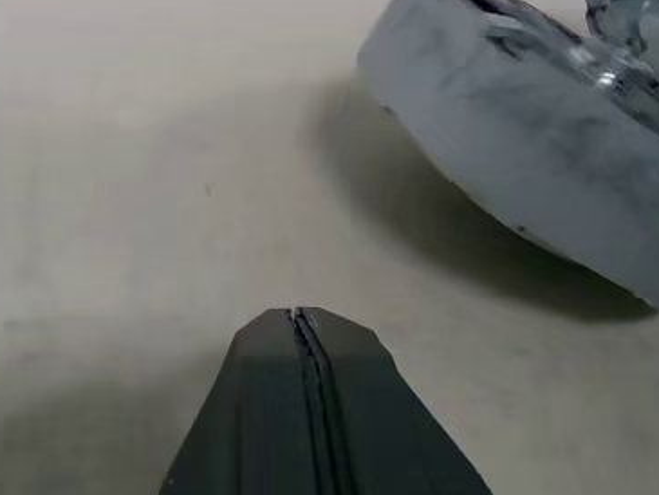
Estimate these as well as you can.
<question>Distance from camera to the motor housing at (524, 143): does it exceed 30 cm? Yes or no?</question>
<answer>no</answer>
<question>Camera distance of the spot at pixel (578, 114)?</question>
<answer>12.4 cm</answer>
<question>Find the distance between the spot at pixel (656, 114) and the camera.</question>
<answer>13.1 cm</answer>
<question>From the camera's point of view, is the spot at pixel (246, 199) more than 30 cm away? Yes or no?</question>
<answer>no</answer>
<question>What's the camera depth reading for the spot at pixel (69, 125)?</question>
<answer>15.7 cm</answer>
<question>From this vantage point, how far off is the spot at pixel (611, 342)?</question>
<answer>13.8 cm</answer>
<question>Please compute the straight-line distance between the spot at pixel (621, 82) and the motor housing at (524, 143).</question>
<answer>2.4 cm</answer>
